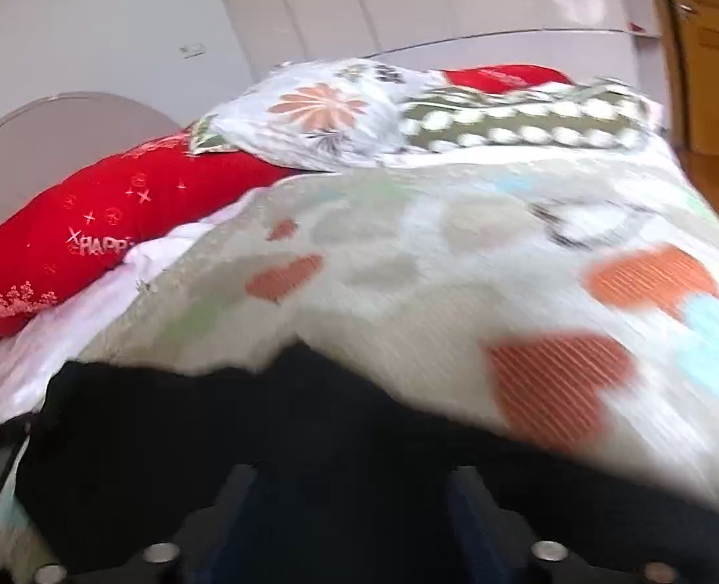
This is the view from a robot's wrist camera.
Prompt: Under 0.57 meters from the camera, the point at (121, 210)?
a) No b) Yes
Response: a

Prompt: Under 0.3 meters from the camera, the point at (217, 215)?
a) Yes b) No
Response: b

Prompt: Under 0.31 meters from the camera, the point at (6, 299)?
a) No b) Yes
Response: a

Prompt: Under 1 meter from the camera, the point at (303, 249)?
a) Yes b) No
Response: a

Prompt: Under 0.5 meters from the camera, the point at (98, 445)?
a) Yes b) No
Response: a

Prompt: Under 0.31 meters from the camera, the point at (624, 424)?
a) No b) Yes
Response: b

